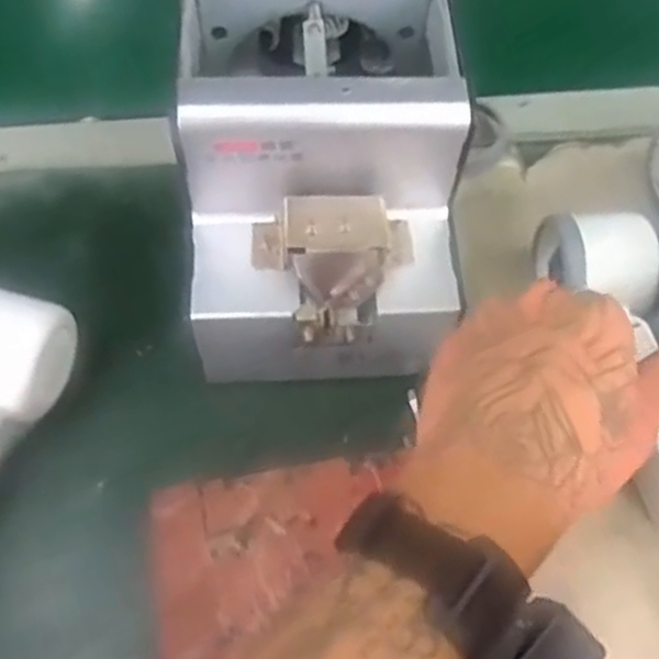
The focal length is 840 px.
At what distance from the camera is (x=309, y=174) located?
37.4 cm

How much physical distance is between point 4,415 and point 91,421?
4.4cm

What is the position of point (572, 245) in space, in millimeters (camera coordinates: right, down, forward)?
(122, -42, 414)

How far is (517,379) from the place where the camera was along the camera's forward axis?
1.043 feet

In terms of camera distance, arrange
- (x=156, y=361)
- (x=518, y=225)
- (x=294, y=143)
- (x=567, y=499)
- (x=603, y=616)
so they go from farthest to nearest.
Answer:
(x=518, y=225) → (x=156, y=361) → (x=603, y=616) → (x=294, y=143) → (x=567, y=499)

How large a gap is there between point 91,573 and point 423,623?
0.590ft

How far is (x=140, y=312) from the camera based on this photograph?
0.45 m

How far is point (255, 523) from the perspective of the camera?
365 mm

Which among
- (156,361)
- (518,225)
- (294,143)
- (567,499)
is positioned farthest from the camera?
(518,225)

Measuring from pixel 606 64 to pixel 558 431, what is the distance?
5.958ft

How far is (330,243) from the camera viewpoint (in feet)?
1.18

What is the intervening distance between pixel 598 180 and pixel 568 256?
114 mm

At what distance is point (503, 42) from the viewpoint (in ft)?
6.37

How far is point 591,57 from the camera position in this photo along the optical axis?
6.253 ft

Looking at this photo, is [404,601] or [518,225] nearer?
[404,601]

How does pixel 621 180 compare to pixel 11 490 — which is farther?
pixel 621 180

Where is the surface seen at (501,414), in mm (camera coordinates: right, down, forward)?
(64, 32, 311)

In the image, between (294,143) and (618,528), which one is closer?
(294,143)

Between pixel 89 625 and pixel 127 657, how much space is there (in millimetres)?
22

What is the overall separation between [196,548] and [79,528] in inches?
2.67

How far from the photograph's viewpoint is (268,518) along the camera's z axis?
1.202 feet

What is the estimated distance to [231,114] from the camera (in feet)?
1.10

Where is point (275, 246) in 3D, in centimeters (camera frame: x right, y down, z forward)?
(-2.4, -3.7, 37.3)
